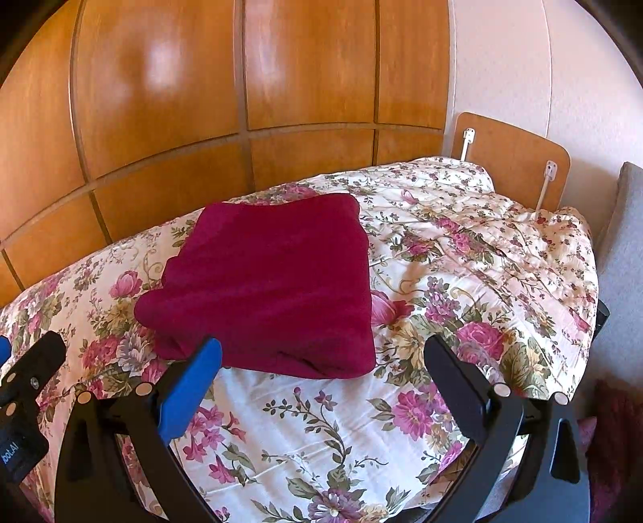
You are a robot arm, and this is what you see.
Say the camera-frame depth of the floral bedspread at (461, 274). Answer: 31.2 centimetres
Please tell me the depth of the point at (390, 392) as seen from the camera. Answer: 19.2 centimetres
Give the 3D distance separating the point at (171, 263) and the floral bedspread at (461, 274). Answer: 36.2 centimetres
